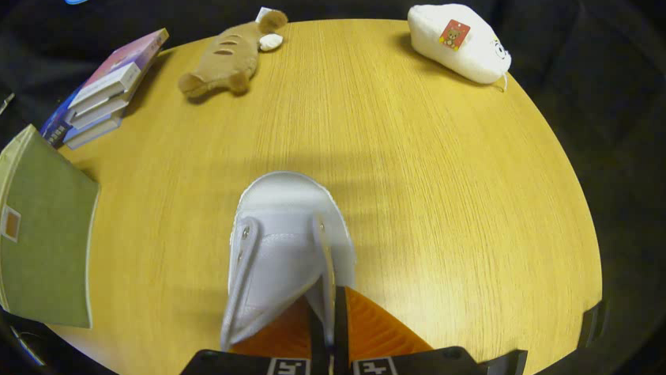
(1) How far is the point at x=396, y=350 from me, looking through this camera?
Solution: approx. 3.0 in
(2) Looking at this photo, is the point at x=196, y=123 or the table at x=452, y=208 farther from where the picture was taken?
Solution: the point at x=196, y=123
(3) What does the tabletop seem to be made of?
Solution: The tabletop seems to be made of wood.
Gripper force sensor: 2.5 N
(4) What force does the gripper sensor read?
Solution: The gripper force sensor reads 2.5 N.
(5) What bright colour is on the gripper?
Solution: The gripper has bright orange parts.
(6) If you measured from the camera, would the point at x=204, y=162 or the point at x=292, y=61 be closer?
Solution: the point at x=204, y=162
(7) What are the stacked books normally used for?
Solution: They are normally used for reading.
